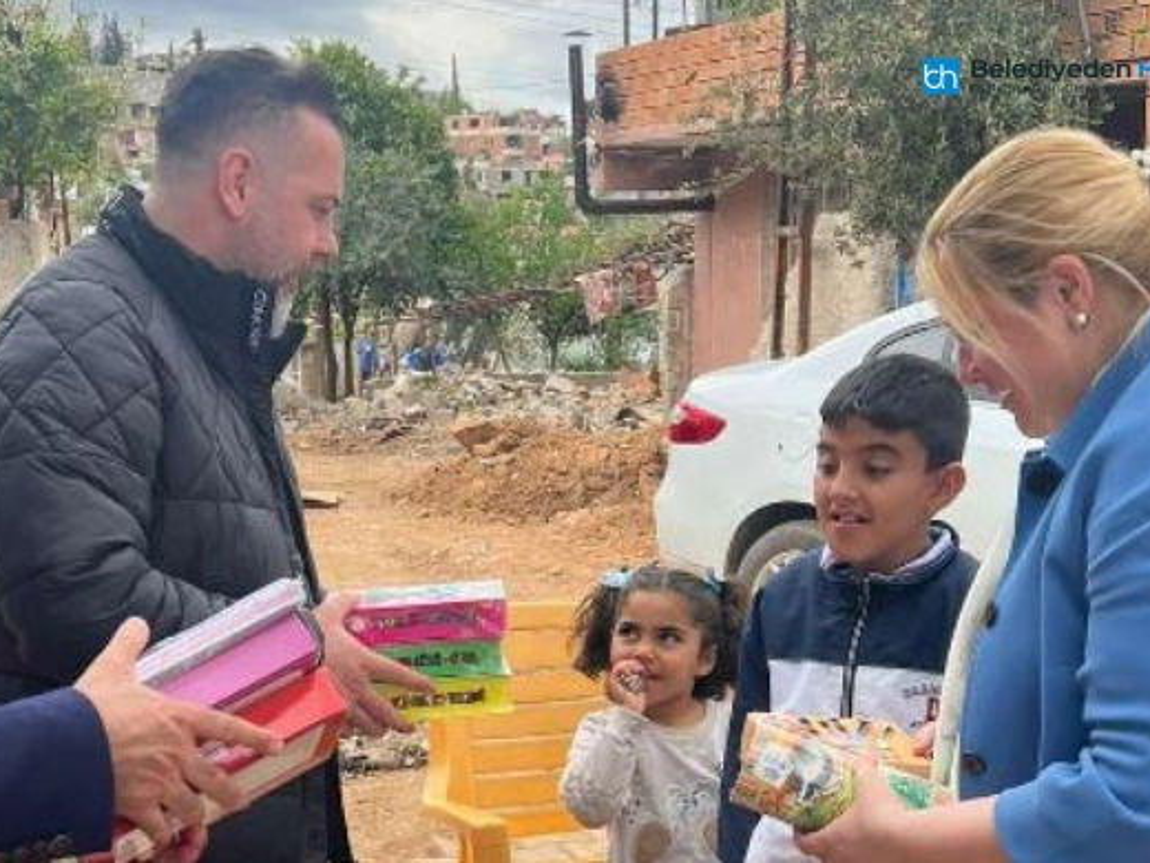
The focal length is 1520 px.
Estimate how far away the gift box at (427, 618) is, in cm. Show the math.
Edge pixels: (346, 619), (506, 608)
Actual size: about 23.1 cm
Apparent size = sqrt((506 - 346)^2 + (619 - 608)^2) = 160 px
Depth = focal length * actual size / apparent size = 1520 * 23.1 / 160 = 219.4 cm
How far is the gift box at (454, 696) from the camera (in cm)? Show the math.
Edge pixels: (392, 704), (509, 689)
Actual size: about 17.2 cm
Apparent size = sqrt((509 - 392)^2 + (704 - 689)^2) = 118 px
Depth = focal length * actual size / apparent size = 1520 * 17.2 / 118 = 221.6 cm
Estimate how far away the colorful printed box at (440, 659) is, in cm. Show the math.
Edge pixels: (372, 649), (501, 645)
Actual size: about 18.8 cm
Apparent size = sqrt((501 - 372)^2 + (649 - 645)^2) = 129 px
Depth = focal length * actual size / apparent size = 1520 * 18.8 / 129 = 221.5 cm
